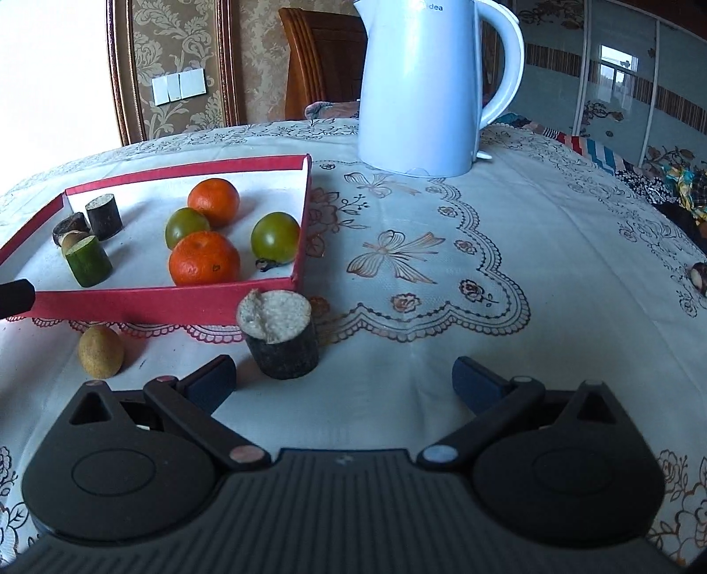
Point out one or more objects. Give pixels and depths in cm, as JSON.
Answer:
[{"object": "white kettle", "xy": [424, 88], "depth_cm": 30.4}, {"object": "small yellowish fruit", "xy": [100, 351], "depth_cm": 13.4}, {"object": "patterned tablecloth", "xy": [442, 264], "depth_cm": 21.8}]

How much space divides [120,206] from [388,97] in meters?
0.326

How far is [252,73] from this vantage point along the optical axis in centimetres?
99.5

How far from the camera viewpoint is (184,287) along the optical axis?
152mm

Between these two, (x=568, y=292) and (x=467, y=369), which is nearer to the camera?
(x=467, y=369)

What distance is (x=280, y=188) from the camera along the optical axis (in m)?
0.309

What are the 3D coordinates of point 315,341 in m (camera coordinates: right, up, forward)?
(-0.014, -0.028, 0.151)

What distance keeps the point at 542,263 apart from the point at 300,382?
20.0 centimetres

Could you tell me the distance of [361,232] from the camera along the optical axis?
0.253m

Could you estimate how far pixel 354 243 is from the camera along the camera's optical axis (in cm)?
24.1

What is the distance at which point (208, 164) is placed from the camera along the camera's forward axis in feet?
0.975

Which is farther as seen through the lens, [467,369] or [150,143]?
[150,143]

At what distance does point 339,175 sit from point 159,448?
1.077 feet

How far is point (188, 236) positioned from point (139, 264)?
0.072m

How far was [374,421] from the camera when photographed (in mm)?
133

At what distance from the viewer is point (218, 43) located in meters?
0.801

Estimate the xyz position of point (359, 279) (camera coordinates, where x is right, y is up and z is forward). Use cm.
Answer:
(1.0, 0.1, 20.8)

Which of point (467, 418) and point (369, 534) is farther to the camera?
point (467, 418)
